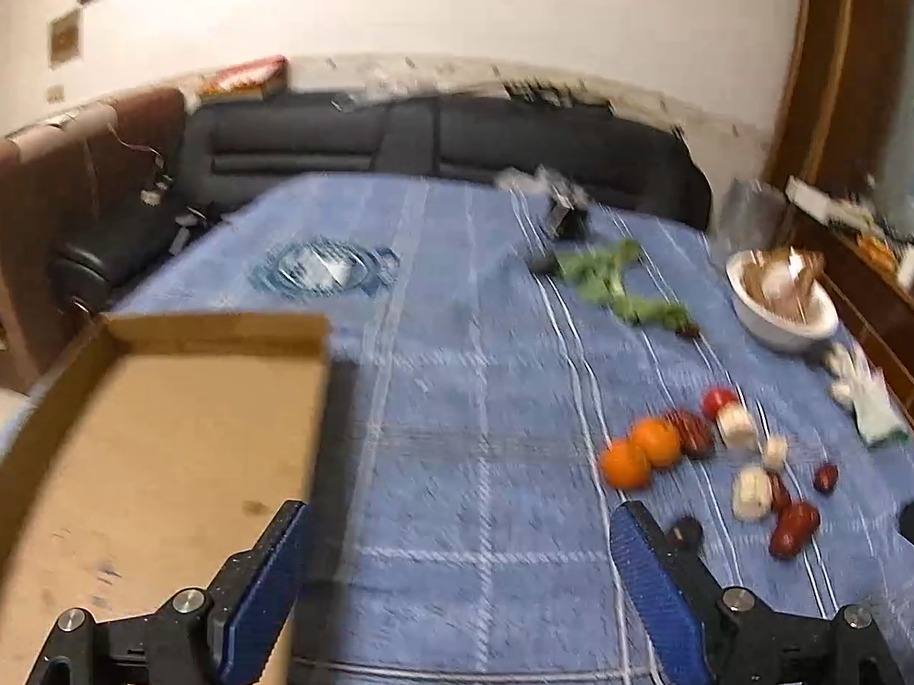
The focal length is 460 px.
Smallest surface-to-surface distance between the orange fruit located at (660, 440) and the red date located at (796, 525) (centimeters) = 8cm
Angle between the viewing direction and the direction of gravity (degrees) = 54°
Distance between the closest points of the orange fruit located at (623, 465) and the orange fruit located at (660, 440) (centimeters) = 1cm
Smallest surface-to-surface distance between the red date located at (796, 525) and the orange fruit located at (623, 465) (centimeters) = 10cm
